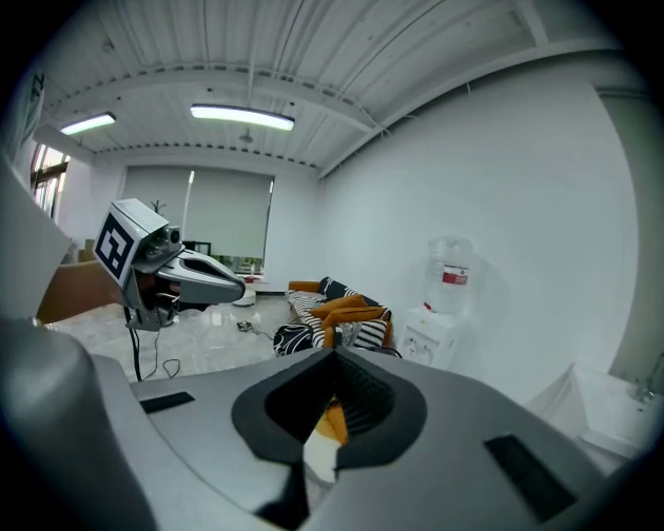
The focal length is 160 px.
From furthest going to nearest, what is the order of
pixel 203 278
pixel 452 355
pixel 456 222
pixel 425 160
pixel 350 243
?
pixel 350 243, pixel 425 160, pixel 456 222, pixel 452 355, pixel 203 278

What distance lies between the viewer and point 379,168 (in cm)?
170.9

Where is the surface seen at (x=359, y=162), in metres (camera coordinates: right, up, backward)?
(0.408, 1.528, -2.104)

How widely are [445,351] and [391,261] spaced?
93.8cm

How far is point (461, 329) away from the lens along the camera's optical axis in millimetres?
764

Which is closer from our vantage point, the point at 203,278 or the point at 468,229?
the point at 203,278

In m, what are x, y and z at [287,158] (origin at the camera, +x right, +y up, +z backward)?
(-0.913, 2.169, -2.820)

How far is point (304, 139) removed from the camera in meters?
2.17

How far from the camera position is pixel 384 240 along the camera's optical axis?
160.6 centimetres

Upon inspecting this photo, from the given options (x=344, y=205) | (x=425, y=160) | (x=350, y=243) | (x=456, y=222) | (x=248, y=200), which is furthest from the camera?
(x=248, y=200)

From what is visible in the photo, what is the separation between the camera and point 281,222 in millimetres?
3079

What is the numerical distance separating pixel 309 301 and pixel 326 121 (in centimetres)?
247.7

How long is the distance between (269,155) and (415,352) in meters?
3.76

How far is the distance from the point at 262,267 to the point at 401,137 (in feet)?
10.31

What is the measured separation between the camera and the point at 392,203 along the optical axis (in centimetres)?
152.5

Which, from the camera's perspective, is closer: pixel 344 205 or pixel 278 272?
pixel 344 205

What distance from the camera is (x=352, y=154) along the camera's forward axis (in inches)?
90.59

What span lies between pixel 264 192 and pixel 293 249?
4.447 ft

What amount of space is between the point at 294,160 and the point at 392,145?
2168 mm

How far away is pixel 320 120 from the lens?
1.71 meters

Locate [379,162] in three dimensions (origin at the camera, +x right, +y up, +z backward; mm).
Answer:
(582, 1264, -1709)

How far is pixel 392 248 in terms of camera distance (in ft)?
4.91

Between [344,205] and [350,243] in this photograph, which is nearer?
[350,243]
